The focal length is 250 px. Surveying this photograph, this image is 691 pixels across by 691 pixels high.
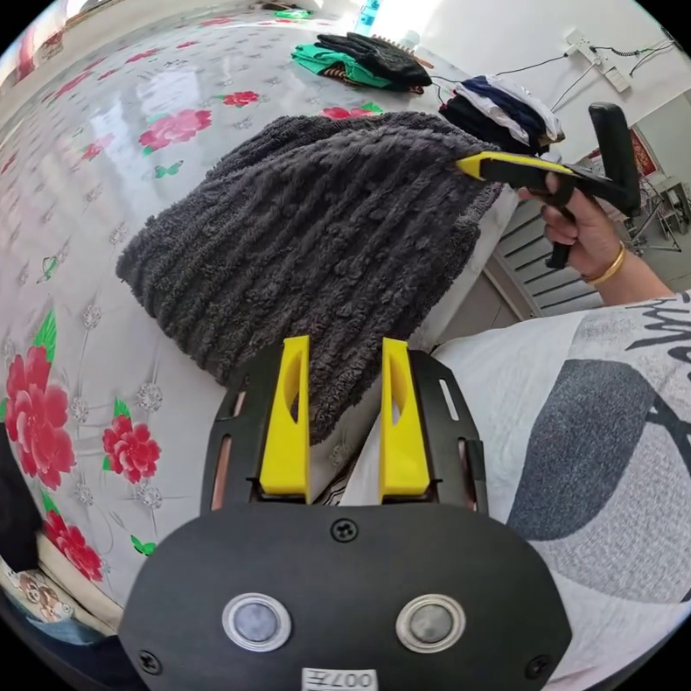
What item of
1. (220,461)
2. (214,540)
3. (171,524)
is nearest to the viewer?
(214,540)

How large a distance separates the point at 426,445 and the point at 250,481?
0.055m

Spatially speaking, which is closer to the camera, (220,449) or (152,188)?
(220,449)

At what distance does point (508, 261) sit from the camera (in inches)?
49.93

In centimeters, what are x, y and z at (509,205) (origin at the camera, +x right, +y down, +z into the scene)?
(43.6, -37.2, 50.3)

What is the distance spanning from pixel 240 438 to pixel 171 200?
15.06 inches

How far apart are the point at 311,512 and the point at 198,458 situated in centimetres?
27.6

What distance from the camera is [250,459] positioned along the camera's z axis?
0.067 metres

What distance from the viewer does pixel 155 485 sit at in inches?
8.79

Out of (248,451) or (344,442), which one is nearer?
(248,451)

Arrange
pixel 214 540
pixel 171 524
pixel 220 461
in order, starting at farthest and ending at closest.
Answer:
1. pixel 171 524
2. pixel 220 461
3. pixel 214 540

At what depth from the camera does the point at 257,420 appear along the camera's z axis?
78mm

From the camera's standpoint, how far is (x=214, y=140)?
0.976 feet

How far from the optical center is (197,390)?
25.9 cm

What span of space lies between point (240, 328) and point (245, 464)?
0.176 metres

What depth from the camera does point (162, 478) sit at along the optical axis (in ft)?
0.749

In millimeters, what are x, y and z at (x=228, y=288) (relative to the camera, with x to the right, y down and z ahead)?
(-110, -53, 214)

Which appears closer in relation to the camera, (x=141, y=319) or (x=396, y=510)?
(x=396, y=510)

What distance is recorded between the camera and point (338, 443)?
0.295 meters

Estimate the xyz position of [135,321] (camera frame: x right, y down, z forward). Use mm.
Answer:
(-265, -29, 242)

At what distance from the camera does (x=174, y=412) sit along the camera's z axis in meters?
0.247

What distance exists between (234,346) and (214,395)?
88mm

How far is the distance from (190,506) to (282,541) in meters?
0.303
